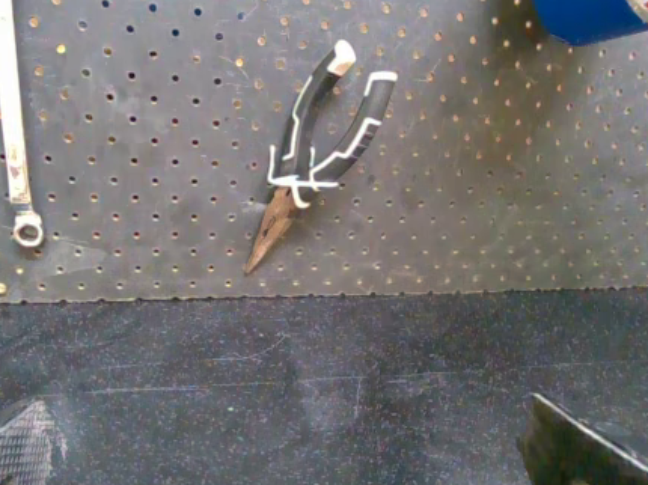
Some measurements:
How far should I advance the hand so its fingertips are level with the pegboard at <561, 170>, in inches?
12.1in.
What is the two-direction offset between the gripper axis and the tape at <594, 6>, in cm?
16.8cm right, 7.3cm up.
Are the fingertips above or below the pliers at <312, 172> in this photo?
Below.
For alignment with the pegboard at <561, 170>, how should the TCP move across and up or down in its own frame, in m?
0.204m right, 0.042m down.
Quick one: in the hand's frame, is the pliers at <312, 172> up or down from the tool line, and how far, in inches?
0.9in down.
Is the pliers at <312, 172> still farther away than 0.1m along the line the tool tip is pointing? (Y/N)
Y.
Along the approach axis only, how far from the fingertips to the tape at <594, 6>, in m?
0.252m.
